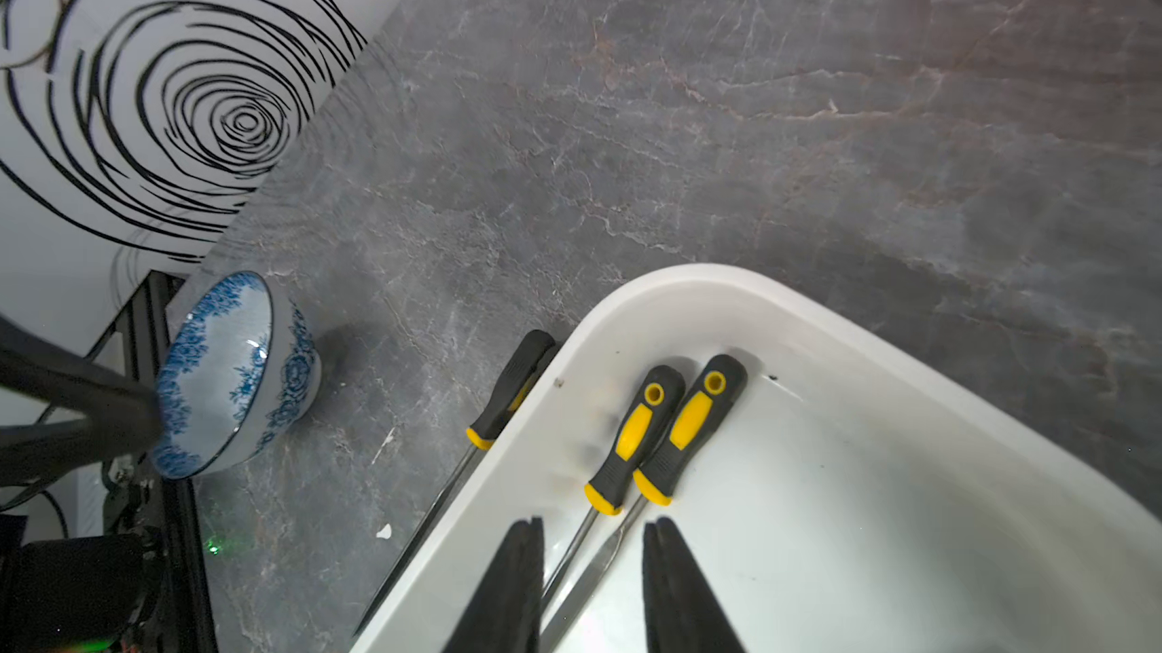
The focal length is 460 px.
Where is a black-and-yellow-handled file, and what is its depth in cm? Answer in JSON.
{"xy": [720, 383], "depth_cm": 18.2}
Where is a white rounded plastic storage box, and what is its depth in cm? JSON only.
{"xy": [910, 547], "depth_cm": 14.7}
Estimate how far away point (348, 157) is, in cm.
39.1
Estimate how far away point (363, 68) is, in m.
0.43
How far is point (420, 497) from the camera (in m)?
0.24
